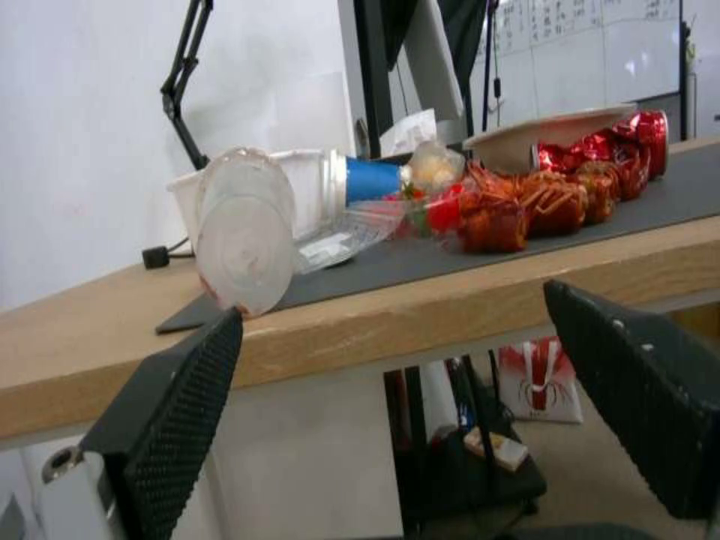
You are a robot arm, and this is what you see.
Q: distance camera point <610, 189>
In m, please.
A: 0.255
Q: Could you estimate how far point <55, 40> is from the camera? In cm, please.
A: 77.8
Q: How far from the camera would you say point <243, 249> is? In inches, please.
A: 8.6
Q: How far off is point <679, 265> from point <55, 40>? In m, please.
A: 1.079
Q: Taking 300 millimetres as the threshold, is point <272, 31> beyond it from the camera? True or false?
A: true
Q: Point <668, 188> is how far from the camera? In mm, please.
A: 319
